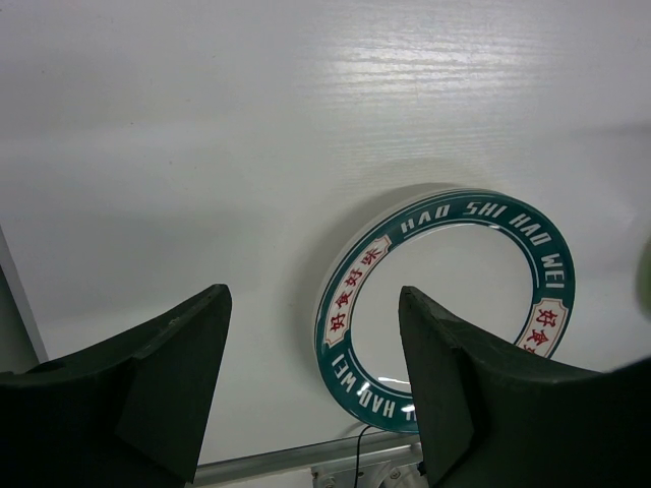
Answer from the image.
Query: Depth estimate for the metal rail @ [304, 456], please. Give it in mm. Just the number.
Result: 338
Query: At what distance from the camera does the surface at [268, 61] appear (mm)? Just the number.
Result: 221
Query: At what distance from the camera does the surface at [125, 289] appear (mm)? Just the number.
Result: 252
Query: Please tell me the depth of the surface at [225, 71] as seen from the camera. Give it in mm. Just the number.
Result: 219
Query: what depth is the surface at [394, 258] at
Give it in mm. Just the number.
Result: 277
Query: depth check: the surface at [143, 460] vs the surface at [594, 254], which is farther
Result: surface at [594, 254]
